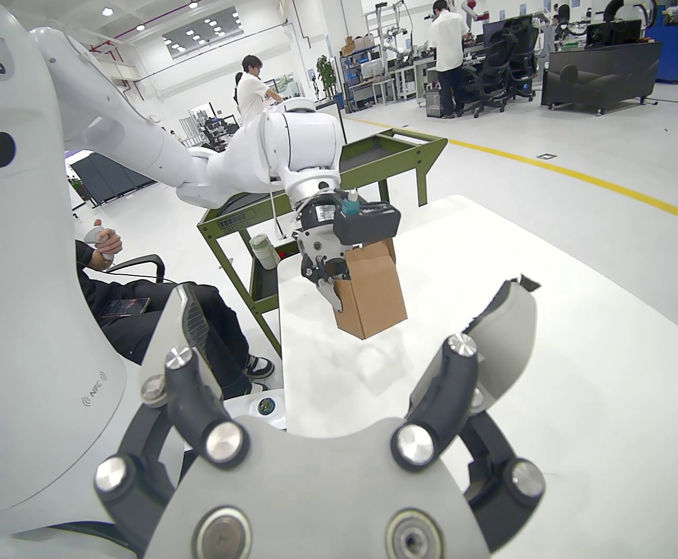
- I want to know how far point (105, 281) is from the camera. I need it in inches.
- Maybe 37.0 in.
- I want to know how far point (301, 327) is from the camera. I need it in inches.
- Maybe 21.8 in.
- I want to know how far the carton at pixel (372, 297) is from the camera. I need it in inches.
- Maybe 13.0 in.
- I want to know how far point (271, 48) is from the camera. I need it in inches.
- Maybe 209.4 in.
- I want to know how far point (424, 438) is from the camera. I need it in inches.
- Maybe 2.2 in.
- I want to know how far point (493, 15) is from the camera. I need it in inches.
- Maybe 164.3 in.
